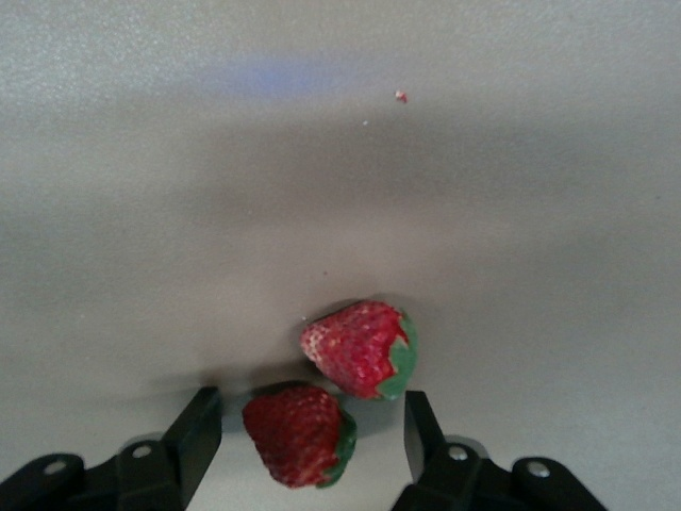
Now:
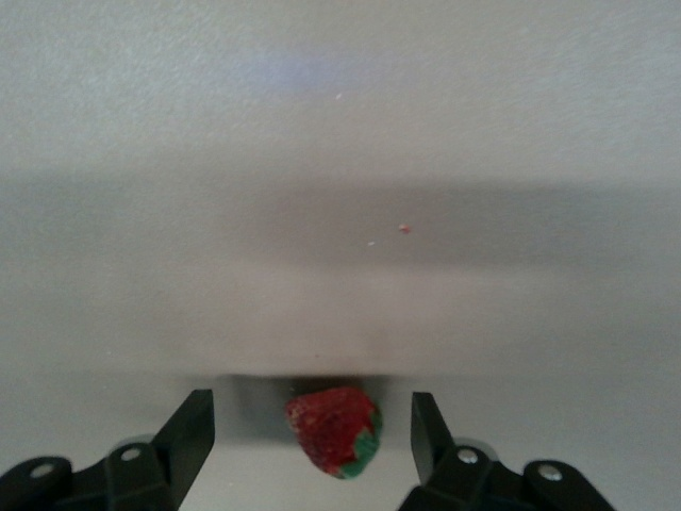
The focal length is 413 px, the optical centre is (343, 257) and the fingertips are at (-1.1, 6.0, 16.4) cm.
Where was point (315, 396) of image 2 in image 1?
[332, 318]
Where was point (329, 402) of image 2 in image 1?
[350, 320]
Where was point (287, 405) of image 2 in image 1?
[303, 334]
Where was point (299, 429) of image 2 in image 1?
[321, 356]
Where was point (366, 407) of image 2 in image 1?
[394, 316]
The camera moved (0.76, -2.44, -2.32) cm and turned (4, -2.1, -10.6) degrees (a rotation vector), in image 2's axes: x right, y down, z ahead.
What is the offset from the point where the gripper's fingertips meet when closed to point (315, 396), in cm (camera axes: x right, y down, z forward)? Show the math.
Same point in image 1: (332, 318)
Lens distortion: small
With the camera's turn undone = (332, 318) rotated by (-4, 2.1, 10.6) degrees = (333, 346)
Parallax in y = 346 - 396 = -50 px
Pixels from centre = 346 - 257 = 89 px
Depth = (focal length * move down - pixels from centre * move ahead) / parallax = (413 * (-2.44) - 89 * (-2.32)) / (-50) = (-1007.72 - (-206.48)) / (-50) = -801.24 / (-50) = 16.0 cm
Right of the camera = (x - centre x) * depth / focal length = (315 - 343) * 16.0 / 413 = -1.1 cm
Down from the camera = (y - centre y) * depth / focal length = (396 - 257) * 16.0 / 413 = 5.4 cm
Offset = (right, down, depth) - fingertips = (-1.1, 5.4, 16.0) - (-1.1, 6.0, 16.4) = (0.0, -0.6, -0.4) cm
Is that point where the fingertips would close? yes
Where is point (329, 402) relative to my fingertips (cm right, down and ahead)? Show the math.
Same point in image 1: (350, 320)
Lens distortion: small
With the camera's turn undone = (350, 320) rotated by (-4, 2.1, 10.6) degrees = (351, 351)
Parallax in y = 351 - 402 = -51 px
Pixels from centre = 351 - 257 = 94 px
Depth = (focal length * move down - pixels from centre * move ahead) / parallax = (413 * (-2.44) - 94 * (-2.32)) / (-51) = (-1007.72 - (-218.08)) / (-51) = -789.64 / (-51) = 15.5 cm
Right of the camera = (x - centre x) * depth / focal length = (329 - 343) * 15.5 / 413 = -0.5 cm
Down from the camera = (y - centre y) * depth / focal length = (402 - 257) * 15.5 / 413 = 5.4 cm
Offset = (right, down, depth) - fingertips = (-0.5, 5.4, 15.5) - (-1.1, 6.0, 16.4) = (0.6, -0.6, -0.9) cm
Is that point where the fingertips would close? yes
